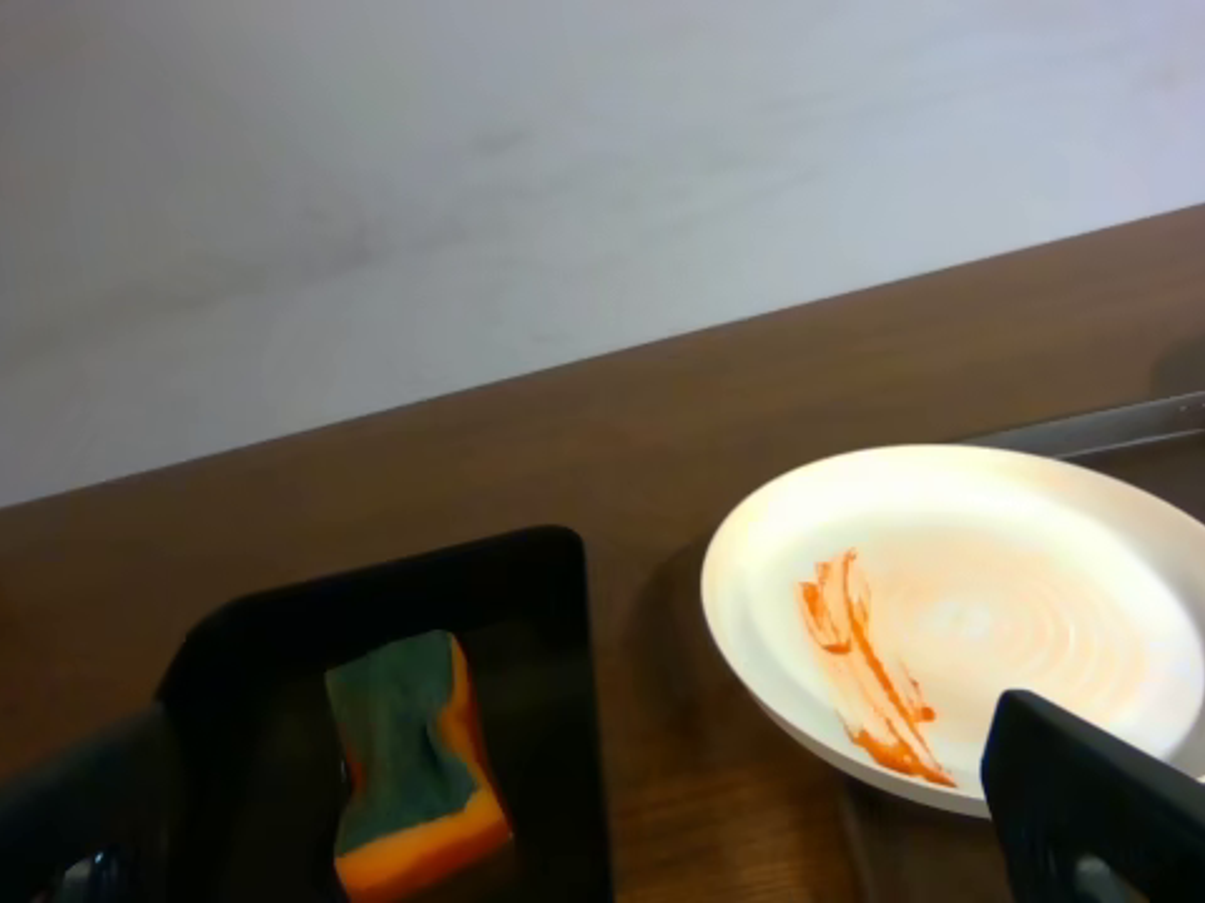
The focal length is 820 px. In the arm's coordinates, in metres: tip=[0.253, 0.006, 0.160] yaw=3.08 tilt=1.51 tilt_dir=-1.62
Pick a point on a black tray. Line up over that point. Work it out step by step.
Black tray: pixel (239, 791)
Going straight down, the gripper lands: below the image
Offset right in the image ≈ -0.192 m
Offset up in the image ≈ 0.156 m
Image right, in the arm's axes = (cos(yaw), sin(yaw)) = (cos(3.08), sin(3.08)) = (-0.998, 0.062)
Image up, in the arm's axes = (-sin(yaw), cos(yaw)) = (-0.062, -0.998)
Move = offset right * image right + offset up * image up = -0.192 * (-0.998, 0.062) + 0.156 * (-0.062, -0.998) = (0.182, -0.168) m
Goal = tip + move = (0.253, 0.006) + (0.182, -0.168) = (0.435, -0.162) m
Distance to move = sqrt(0.182^2 + (-0.168)^2) = 0.248 m
Lined up already (within 0.02 m)? 0.248 >= 0.02, so no
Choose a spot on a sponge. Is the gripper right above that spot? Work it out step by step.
Sponge: pixel (423, 826)
Going straight down, the gripper lands: below the image
Offset right in the image ≈ -0.092 m
Offset up in the image ≈ 0.106 m
Image right, in the arm's axes = (cos(yaw), sin(yaw)) = (cos(3.08), sin(3.08)) = (-0.998, 0.062)
Image up, in the arm's axes = (-sin(yaw), cos(yaw)) = (-0.062, -0.998)
Move = offset right * image right + offset up * image up = -0.092 * (-0.998, 0.062) + 0.106 * (-0.062, -0.998) = (0.085, -0.111) m
Goal = tip + move = (0.253, 0.006) + (0.085, -0.111) = (0.338, -0.105) m
Distance to move = sqrt(0.085^2 + (-0.111)^2) = 0.140 m
Lined up (within 0.02 m)? 0.140 >= 0.02, so no
